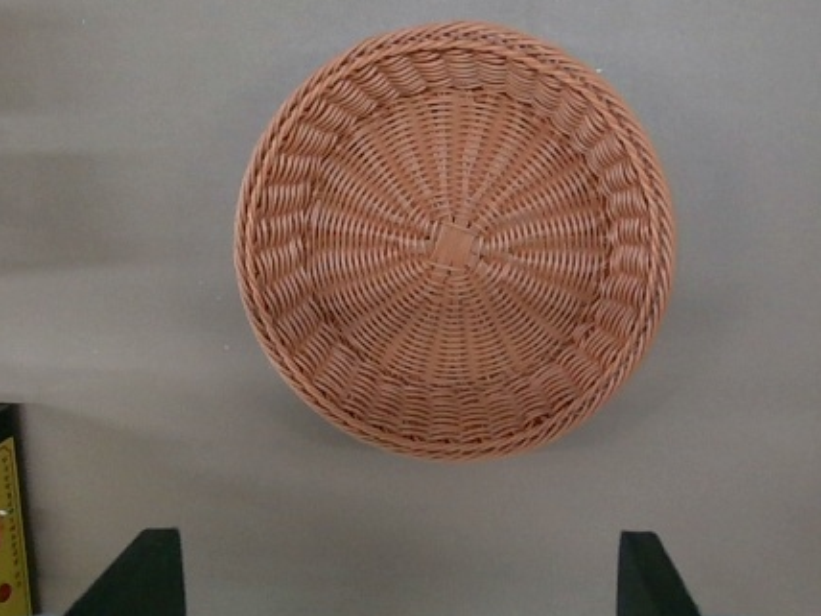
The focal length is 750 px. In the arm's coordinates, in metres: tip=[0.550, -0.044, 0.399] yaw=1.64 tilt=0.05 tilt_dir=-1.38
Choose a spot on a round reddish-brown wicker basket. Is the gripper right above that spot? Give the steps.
Round reddish-brown wicker basket: pixel (453, 221)
Going straight down, the gripper lands at: (466, 285)
Offset right in the picture: about -0.009 m
Offset up in the picture: about 0.046 m
Picture right, in the arm's axes = (cos(yaw), sin(yaw)) = (cos(1.64), sin(1.64)) = (-0.069, 0.998)
Picture up, in the arm's axes = (-sin(yaw), cos(yaw)) = (-0.998, -0.069)
Move = offset right * picture right + offset up * picture up = -0.009 * (-0.069, 0.998) + 0.046 * (-0.998, -0.069) = (-0.045, -0.012) m
Target = tip + move = (0.550, -0.044) + (-0.045, -0.012) = (0.505, -0.056) m
Distance to move = sqrt((-0.045)^2 + (-0.012)^2) = 0.047 m
Lined up (within 0.02 m)? 0.047 >= 0.02, so no
